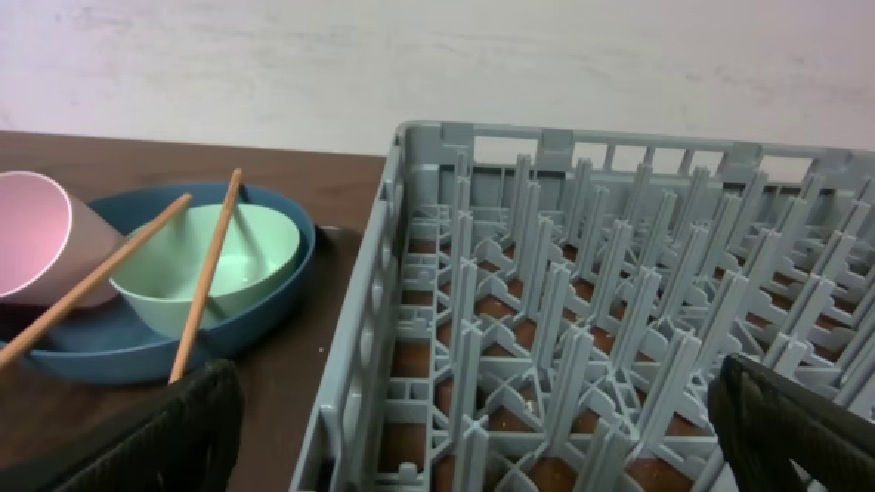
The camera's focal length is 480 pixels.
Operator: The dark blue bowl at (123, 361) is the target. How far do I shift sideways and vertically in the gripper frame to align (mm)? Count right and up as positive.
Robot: -184, -100
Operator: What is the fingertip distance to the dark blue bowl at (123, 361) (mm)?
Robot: 245
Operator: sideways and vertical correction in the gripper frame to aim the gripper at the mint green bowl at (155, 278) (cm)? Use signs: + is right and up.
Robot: -22.5, -10.6
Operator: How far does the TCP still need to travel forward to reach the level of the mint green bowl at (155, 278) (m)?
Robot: 0.220
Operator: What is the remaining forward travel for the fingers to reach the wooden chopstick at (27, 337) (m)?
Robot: 0.123
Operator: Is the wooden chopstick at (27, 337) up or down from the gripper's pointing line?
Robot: down
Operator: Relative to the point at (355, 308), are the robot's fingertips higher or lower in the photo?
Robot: lower
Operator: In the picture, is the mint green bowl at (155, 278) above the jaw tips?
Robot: yes
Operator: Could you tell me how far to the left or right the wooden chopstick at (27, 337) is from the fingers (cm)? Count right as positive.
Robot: -22.6
